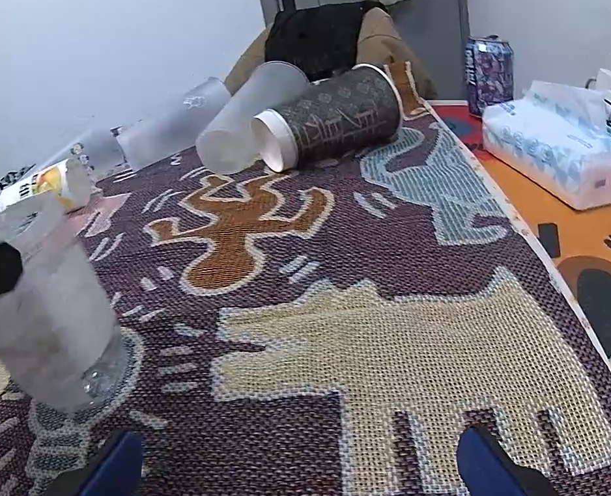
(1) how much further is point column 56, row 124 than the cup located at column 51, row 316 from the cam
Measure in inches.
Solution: 63.8 inches more distance.
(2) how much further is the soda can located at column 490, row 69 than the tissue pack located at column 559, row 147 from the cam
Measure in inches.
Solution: 6.3 inches more distance.
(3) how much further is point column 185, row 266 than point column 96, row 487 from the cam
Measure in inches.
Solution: 8.4 inches more distance.
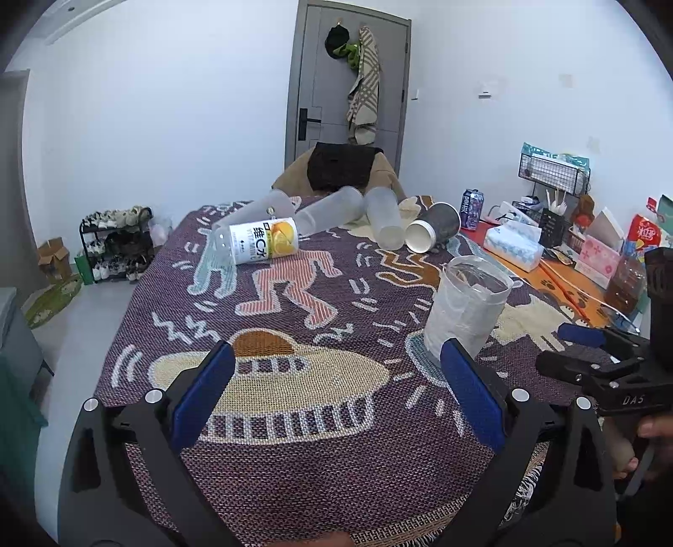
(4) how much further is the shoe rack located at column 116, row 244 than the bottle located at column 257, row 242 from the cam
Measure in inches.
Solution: 39.2 inches more distance.
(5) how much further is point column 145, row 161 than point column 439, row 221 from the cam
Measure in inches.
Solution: 34.4 inches more distance.
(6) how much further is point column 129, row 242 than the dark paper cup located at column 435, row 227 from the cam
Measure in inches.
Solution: 37.9 inches more distance.
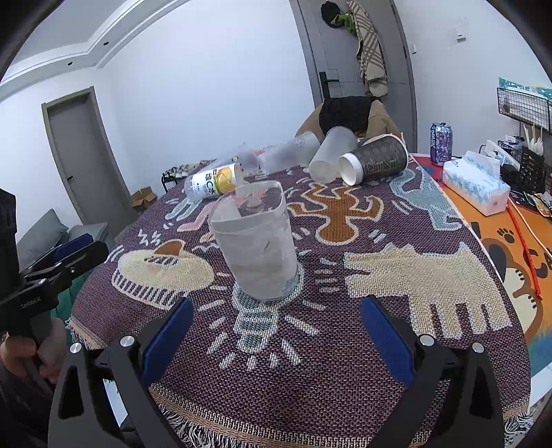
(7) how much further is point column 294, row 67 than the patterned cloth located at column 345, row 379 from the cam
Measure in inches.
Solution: 47.5 inches more distance.
